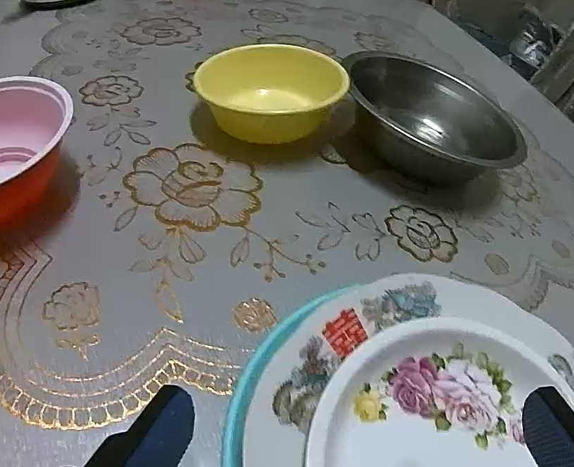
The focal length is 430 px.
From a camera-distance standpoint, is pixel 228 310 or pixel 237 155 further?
pixel 237 155

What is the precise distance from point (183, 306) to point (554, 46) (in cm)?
278.1

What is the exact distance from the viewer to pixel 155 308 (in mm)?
213

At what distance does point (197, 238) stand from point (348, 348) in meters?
0.116

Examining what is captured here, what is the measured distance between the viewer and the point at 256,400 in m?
0.149

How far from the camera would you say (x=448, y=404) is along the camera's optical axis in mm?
187

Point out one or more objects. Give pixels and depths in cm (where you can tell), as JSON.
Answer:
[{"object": "yellow bowl", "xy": [271, 92], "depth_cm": 36.4}, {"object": "larger floral plate", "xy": [403, 302], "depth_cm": 20.1}, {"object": "teal plate", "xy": [233, 435]}]

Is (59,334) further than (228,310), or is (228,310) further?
(228,310)

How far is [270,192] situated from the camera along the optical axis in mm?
292

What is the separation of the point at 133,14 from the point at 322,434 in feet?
1.695

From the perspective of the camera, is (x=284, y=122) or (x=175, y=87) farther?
(x=175, y=87)

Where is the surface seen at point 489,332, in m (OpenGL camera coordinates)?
(0.101, -0.050, -0.196)

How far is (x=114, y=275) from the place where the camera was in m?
0.220

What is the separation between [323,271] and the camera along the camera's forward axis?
0.254 metres

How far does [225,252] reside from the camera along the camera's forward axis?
0.248 meters

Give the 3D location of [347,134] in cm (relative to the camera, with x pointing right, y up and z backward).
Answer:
(5.1, 8.6, -36.6)

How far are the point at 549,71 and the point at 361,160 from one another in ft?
8.157

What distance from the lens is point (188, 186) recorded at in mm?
279
